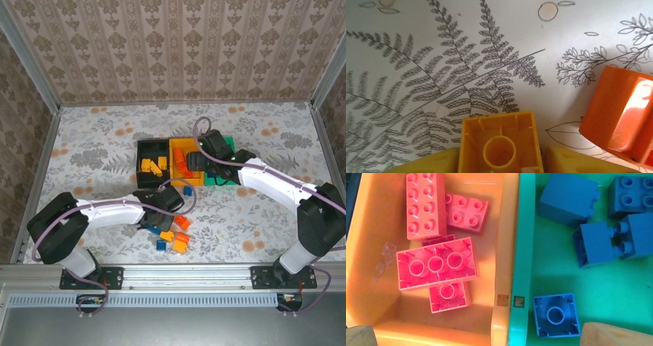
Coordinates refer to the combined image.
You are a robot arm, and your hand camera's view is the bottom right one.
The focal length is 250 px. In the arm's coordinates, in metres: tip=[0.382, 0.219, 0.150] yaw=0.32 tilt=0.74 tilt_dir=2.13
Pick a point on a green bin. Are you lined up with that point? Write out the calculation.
Green bin: at (649, 299)
Where the gripper would land, going straight down: (497, 327)
Error right in the picture ≈ 0.116 m
Error up in the picture ≈ 0.015 m
Picture right, in the arm's axes = (cos(yaw), sin(yaw)) = (cos(0.32), sin(0.32)) = (0.949, 0.315)
Picture up, in the arm's axes = (-sin(yaw), cos(yaw)) = (-0.315, 0.949)
Move = error right · picture right + error up · picture up = 0.116 · (0.949, 0.315) + 0.015 · (-0.315, 0.949) = (0.105, 0.051) m
Target = tip + move = (0.382, 0.219) + (0.105, 0.051) = (0.487, 0.270) m
Length of the move = √(0.105² + 0.051²) = 0.117 m
Lined up (within 0.02 m)? 0.117 ≥ 0.02, so no
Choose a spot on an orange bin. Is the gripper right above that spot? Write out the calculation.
Orange bin: at (429, 343)
Where the gripper would land, going straight down: (497, 327)
Error right in the picture ≈ -0.056 m
Error up in the picture ≈ -0.013 m
Picture right, in the arm's axes = (cos(yaw), sin(yaw)) = (cos(0.32), sin(0.32)) = (0.949, 0.315)
Picture up, in the arm's axes = (-sin(yaw), cos(yaw)) = (-0.315, 0.949)
Move = error right · picture right + error up · picture up = -0.056 · (0.949, 0.315) + (-0.013) · (-0.315, 0.949) = (-0.049, -0.030) m
Target = tip + move = (0.382, 0.219) + (-0.049, -0.030) = (0.333, 0.189) m
Length of the move = √((-0.049)² + (-0.030)²) = 0.057 m
Lined up (within 0.02 m)? 0.057 ≥ 0.02, so no
